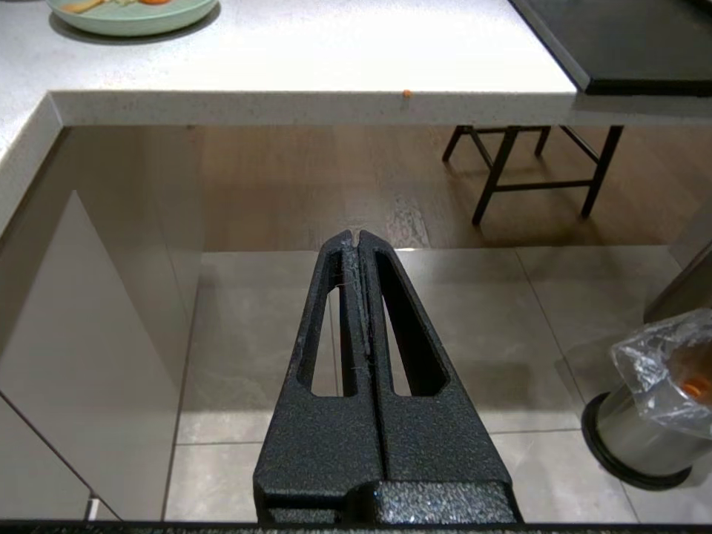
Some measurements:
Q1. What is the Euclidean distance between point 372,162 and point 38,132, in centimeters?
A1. About 159 cm.

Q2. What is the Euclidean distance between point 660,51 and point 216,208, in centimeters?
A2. About 139 cm.

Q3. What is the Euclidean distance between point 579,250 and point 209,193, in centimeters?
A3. About 130 cm.

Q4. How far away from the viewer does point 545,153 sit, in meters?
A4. About 2.10 m.

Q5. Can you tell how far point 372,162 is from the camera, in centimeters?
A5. About 194 cm.

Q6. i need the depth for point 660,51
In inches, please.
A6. About 23 in.

